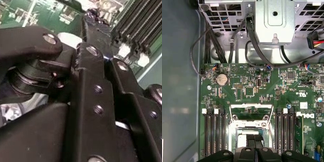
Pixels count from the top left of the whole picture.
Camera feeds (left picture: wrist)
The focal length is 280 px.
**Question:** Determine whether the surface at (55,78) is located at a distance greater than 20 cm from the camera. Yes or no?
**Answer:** no

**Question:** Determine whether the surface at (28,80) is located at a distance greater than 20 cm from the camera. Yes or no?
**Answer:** no

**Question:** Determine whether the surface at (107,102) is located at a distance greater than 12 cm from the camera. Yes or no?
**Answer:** no

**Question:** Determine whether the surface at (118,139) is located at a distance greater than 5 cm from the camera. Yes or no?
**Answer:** yes

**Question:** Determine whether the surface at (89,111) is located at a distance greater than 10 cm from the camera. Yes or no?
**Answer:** no

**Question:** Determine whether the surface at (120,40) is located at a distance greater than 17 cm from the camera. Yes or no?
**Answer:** yes

